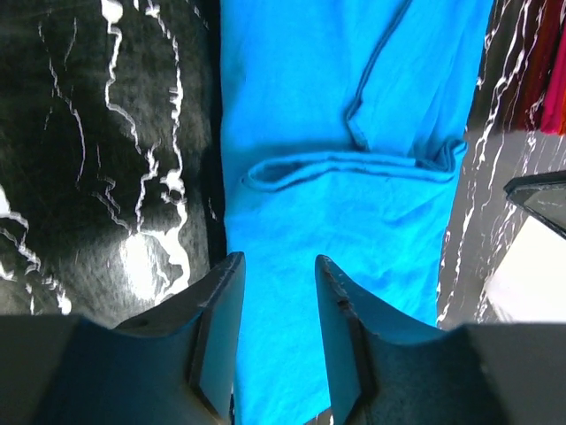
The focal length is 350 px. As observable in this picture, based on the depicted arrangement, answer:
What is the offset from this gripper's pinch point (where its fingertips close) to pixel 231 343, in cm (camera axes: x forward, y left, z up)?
(-3.7, 1.5, -2.2)

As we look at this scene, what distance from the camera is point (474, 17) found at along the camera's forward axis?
242 millimetres

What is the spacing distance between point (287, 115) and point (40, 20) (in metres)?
0.10

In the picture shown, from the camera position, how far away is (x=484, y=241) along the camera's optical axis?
0.42 meters

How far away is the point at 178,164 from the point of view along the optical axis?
158mm

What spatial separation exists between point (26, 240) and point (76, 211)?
0.02m

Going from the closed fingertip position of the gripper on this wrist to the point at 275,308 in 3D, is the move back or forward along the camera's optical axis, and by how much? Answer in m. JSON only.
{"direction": "forward", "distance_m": 0.054}

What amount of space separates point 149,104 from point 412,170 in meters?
0.17

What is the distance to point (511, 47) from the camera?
0.31 m

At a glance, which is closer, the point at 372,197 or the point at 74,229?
the point at 74,229

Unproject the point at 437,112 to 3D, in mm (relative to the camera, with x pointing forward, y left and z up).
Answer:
(255, -114, 77)

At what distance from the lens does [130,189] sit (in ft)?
0.49

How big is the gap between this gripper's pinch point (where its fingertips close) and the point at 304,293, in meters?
0.07

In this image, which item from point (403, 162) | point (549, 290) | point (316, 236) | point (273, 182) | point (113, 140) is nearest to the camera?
point (113, 140)

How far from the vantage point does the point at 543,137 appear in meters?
0.43

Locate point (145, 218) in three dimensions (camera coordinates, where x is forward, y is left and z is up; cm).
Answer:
(15.7, 6.3, -0.1)

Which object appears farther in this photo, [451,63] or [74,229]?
[451,63]

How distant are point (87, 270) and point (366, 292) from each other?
119 mm

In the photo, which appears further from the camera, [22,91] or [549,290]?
[549,290]

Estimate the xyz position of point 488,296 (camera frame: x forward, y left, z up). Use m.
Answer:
(0.492, -0.294, -0.116)

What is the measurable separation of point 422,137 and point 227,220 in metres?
0.17

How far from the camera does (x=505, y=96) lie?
0.33 m

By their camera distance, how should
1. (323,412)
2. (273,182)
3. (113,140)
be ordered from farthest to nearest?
(323,412)
(273,182)
(113,140)

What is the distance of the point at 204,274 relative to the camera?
0.19 metres

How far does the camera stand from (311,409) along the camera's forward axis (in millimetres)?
259

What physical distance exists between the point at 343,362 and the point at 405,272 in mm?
223

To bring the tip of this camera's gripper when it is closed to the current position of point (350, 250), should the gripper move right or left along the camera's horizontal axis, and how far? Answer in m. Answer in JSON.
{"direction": "right", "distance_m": 0.045}
